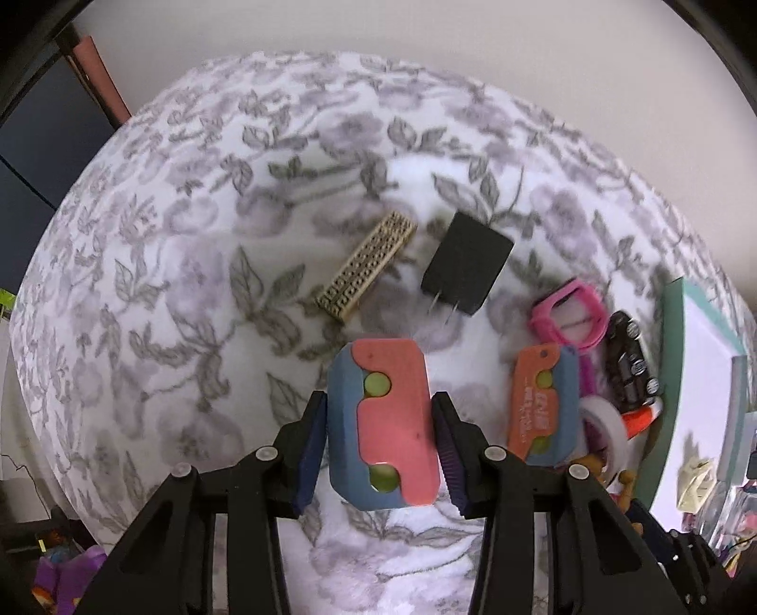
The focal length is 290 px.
* **nearer to lens (the black plug / the flowered cloth):** black plug
* **the patterned beige bar est. width (centimetres):** 2.0
